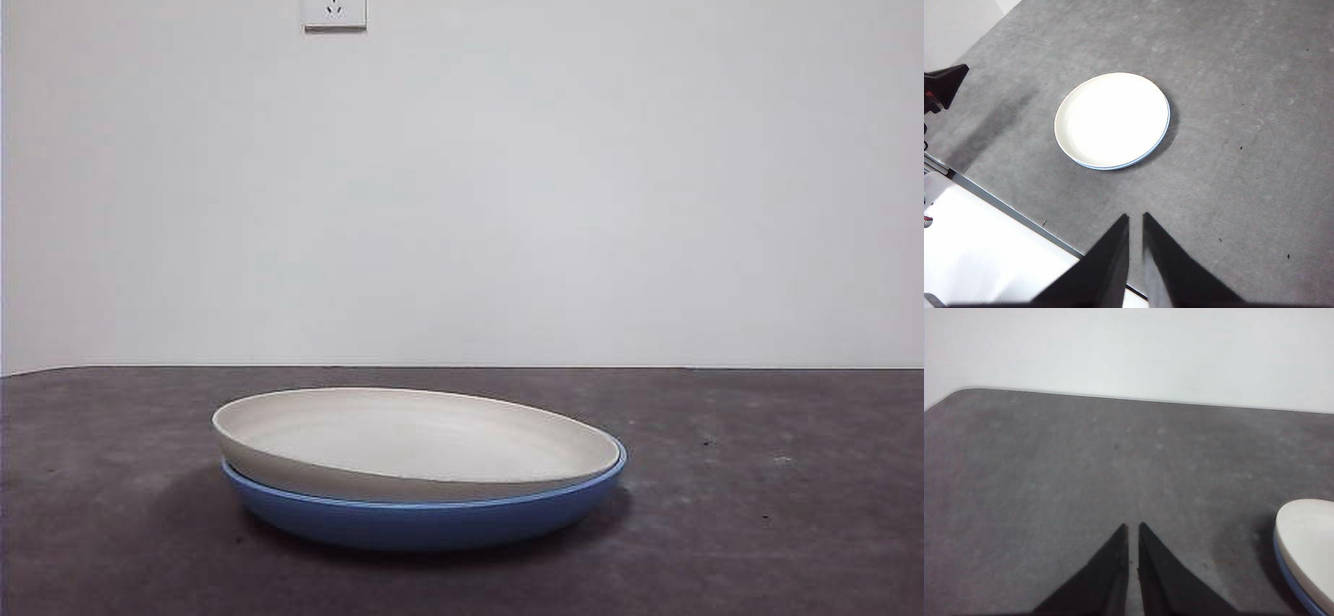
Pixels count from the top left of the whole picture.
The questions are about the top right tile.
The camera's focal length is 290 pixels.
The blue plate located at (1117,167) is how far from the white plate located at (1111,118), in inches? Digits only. 4.5
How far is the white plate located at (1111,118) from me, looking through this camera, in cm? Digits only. 53.7
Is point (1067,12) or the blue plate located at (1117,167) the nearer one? blue plate located at (1117,167)
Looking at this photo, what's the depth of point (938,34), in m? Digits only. 1.276
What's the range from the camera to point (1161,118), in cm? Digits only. 49.6
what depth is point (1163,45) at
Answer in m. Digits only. 0.620
